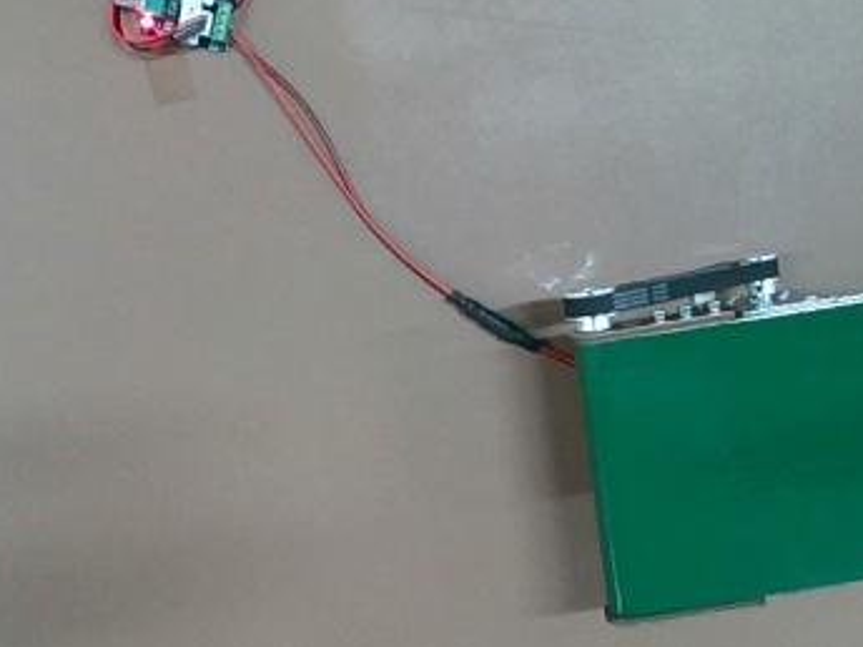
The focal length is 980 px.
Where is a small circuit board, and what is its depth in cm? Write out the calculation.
Position in the image: (184, 3)
Endpoints: (145, 3), (230, 22)
Apparent span = √((230 - 145)² + (22 - 3)²) = 87 px
Physical span ≈ 4.8 cm
Distance from the camera = focal length × physical span / apparent span = 980 × 4.8 / 87 = 54.1 cm
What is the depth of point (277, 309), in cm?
56.3
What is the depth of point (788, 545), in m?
0.50
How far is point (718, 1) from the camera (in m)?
0.54
